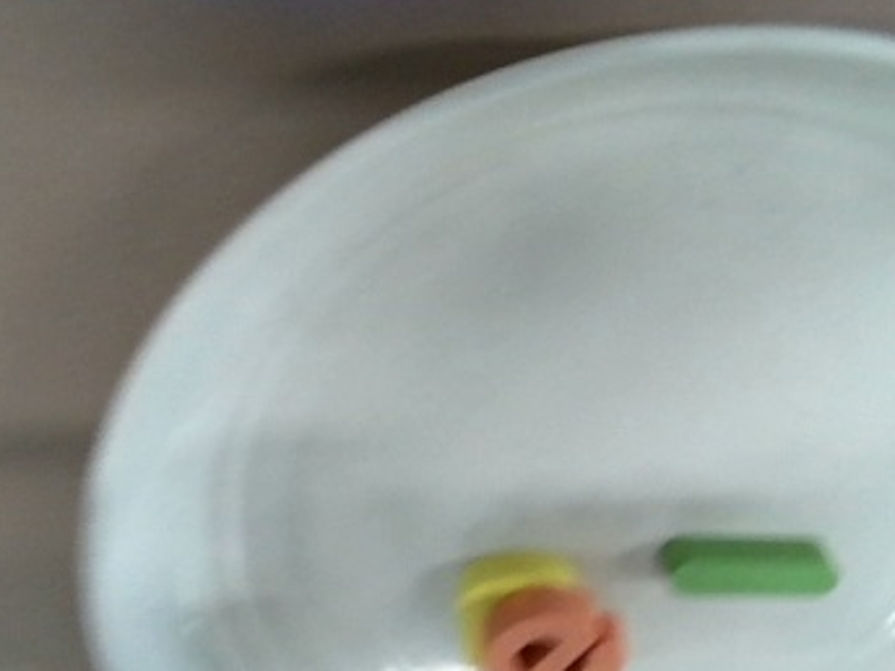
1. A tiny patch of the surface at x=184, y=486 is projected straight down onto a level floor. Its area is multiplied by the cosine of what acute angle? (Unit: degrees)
35
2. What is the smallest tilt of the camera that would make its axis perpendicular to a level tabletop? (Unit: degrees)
25
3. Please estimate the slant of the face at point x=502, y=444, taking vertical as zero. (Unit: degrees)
89
